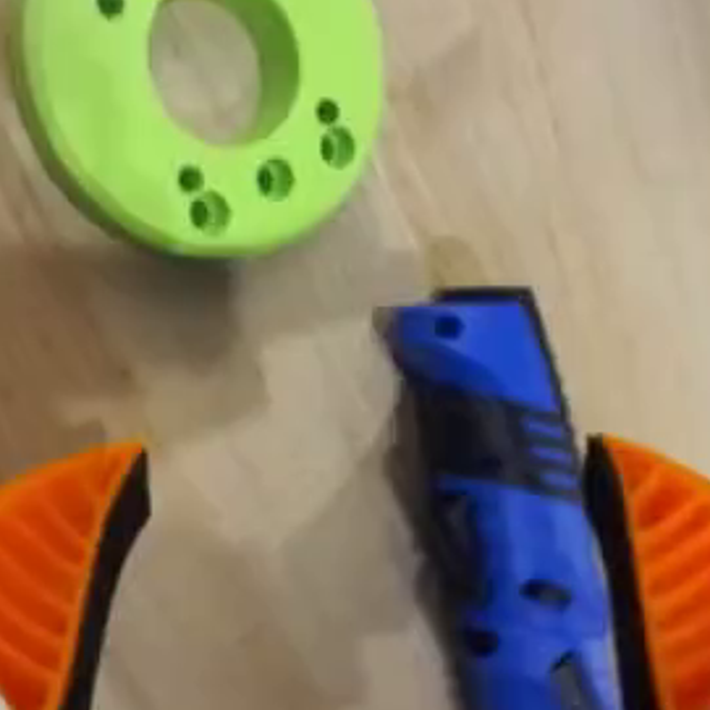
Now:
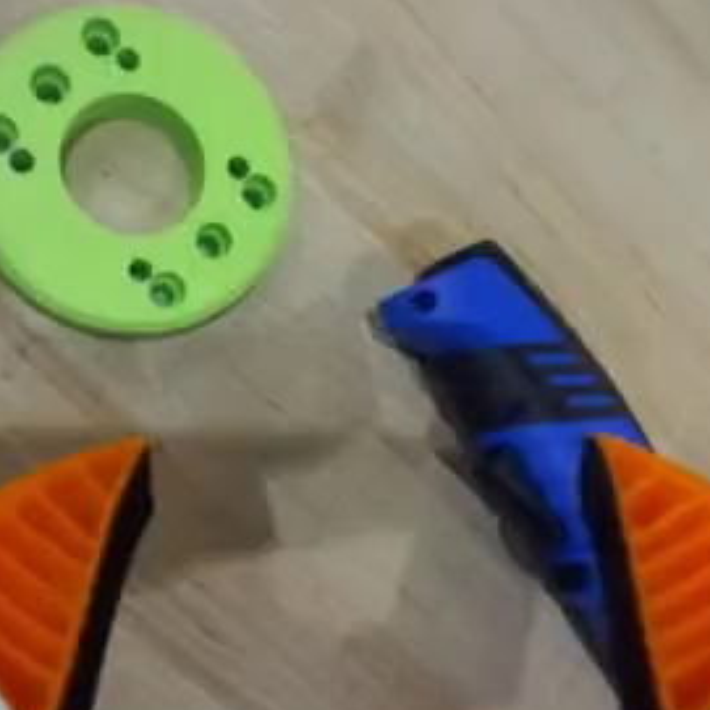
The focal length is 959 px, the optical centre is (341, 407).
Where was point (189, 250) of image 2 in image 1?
[248, 179]
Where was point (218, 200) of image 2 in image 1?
[295, 138]
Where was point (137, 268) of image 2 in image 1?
[186, 175]
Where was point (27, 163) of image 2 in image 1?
[114, 7]
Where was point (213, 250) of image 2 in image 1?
[266, 188]
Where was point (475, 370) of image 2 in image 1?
[467, 412]
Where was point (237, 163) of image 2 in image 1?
[327, 106]
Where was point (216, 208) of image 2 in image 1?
[289, 145]
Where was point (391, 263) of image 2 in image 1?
[418, 270]
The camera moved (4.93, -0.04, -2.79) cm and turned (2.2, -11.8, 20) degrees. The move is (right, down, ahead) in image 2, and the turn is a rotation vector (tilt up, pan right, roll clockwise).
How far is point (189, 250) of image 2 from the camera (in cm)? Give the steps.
Same point in image 1: (248, 179)
Lens distortion: small
Without the rotation = (248, 179) rotated by (-2.2, 11.8, -20) degrees = (377, 229)
Parallax in x = 377 - 189 = 188 px
Pixels from centre = 377 - 341 = 36 px
Depth = (focal length * move right - pixels from centre * move ahead) / parallax = (959 * 4.93 - 36 * (-2.79)) / 188 = (4727.87 - (-100.44)) / 188 = 4828.31 / 188 = 25.7 cm
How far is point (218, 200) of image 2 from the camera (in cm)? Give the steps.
Same point in image 1: (295, 138)
Lens distortion: small
Without the rotation = (295, 138) rotated by (-2.2, 11.8, -20) degrees = (406, 174)
Parallax in x = 406 - 218 = 188 px
Pixels from centre = 406 - 341 = 65 px
Depth = (focal length * move right - pixels from centre * move ahead) / parallax = (959 * 4.93 - 65 * (-2.79)) / 188 = (4727.87 - (-181.35)) / 188 = 4909.22 / 188 = 26.1 cm
